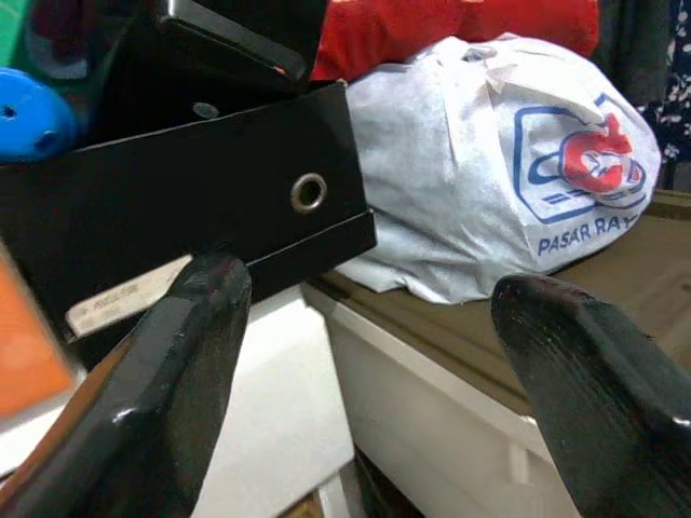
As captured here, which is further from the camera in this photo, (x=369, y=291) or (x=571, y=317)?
(x=369, y=291)

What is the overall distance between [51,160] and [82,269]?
5.8 centimetres

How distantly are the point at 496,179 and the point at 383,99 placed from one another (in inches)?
5.07

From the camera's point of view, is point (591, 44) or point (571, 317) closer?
point (571, 317)

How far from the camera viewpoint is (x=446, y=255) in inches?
14.87

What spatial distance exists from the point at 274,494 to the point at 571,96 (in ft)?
1.34

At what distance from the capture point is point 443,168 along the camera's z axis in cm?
35.9

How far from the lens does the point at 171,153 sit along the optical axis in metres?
0.24

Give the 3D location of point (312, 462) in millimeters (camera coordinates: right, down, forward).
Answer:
(-30, 173, 376)

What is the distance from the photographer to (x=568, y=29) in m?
0.47

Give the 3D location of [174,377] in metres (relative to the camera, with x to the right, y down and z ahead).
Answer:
(-0.024, 0.016, 0.060)

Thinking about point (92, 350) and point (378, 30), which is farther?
point (378, 30)

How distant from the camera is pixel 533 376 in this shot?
8.6cm

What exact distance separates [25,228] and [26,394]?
9.2 cm

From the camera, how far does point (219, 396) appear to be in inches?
3.14

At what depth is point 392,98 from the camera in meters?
0.39

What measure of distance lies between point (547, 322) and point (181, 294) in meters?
0.07

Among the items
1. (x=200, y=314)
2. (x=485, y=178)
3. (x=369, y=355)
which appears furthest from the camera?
(x=369, y=355)

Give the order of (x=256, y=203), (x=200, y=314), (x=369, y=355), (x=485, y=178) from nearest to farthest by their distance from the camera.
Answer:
(x=200, y=314) < (x=256, y=203) < (x=485, y=178) < (x=369, y=355)

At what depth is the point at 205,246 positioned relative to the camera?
269mm

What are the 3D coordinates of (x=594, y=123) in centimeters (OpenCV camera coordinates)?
(20.8, -11.6, 36.9)

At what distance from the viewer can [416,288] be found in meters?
0.40

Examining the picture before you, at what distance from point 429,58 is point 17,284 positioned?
36.2 centimetres
